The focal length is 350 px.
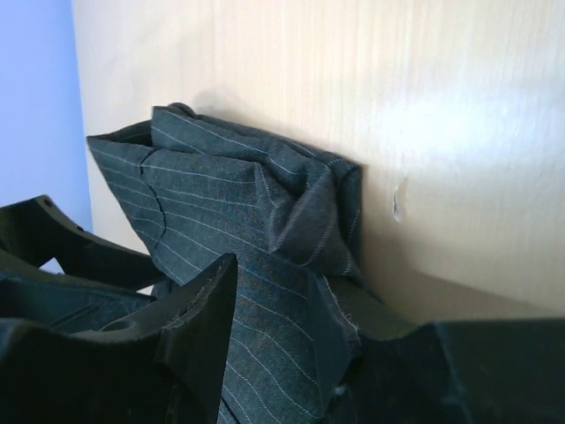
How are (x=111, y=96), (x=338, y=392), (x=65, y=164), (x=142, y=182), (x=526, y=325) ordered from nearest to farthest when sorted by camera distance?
(x=526, y=325), (x=338, y=392), (x=142, y=182), (x=111, y=96), (x=65, y=164)

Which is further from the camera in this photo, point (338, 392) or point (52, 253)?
point (52, 253)

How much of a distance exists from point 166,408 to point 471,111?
106mm

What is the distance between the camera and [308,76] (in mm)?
147

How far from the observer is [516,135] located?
9.0 cm

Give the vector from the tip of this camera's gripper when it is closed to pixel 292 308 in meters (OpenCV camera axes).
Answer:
(0.009, 0.020, -0.003)

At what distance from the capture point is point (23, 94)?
59.6 centimetres

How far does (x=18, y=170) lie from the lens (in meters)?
0.61

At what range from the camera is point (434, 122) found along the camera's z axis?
107 millimetres

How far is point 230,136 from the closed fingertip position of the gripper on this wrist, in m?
0.06

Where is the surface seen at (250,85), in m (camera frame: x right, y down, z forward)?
(-0.018, -0.067, 0.181)

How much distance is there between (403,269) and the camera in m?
0.12

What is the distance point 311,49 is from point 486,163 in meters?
0.09

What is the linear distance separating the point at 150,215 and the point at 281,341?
12.3 cm

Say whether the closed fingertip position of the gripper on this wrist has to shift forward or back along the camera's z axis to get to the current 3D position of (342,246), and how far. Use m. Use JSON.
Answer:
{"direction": "back", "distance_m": 0.030}

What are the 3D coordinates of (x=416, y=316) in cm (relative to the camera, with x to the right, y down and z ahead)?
(4.5, 3.5, 11.9)

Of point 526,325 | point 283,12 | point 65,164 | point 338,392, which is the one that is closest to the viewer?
point 526,325

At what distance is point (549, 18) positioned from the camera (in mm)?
83

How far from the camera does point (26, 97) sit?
599 millimetres

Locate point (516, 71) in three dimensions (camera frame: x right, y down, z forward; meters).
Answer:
(0.060, -0.037, 0.089)

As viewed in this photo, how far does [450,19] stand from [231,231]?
0.396 ft

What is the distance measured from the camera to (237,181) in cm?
15.6

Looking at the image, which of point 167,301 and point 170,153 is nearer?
point 167,301

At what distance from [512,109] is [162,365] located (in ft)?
0.33

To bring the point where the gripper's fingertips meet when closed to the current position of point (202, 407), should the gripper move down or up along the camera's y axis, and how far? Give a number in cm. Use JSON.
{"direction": "down", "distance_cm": 3.0}

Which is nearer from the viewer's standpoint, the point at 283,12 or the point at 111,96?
the point at 283,12
